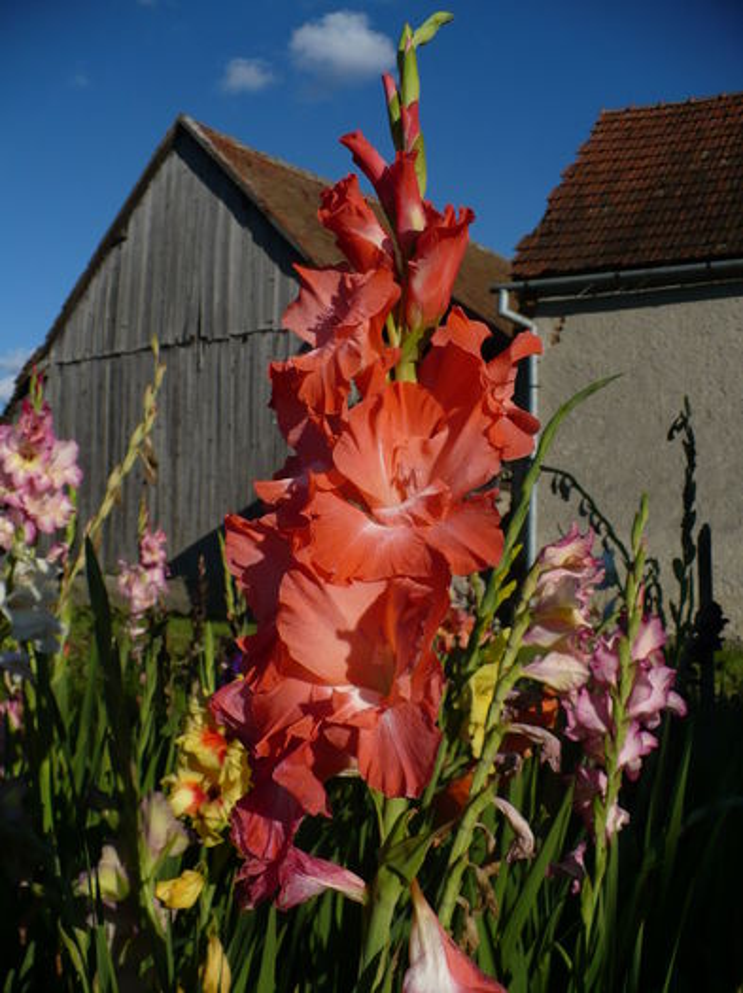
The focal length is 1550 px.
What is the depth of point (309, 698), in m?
1.612
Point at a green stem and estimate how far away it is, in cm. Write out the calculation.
Location: (619, 723)
Opposite edges: (588, 946), (645, 496)
Apparent size = √((645 - 588)² + (946 - 496)²) = 454 px
Actual size ≈ 50.0 cm
Depth = focal length × actual size / apparent size = 1550 × 50.0 / 454 = 170.7 cm
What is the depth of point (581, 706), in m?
1.849
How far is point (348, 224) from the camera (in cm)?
164.2
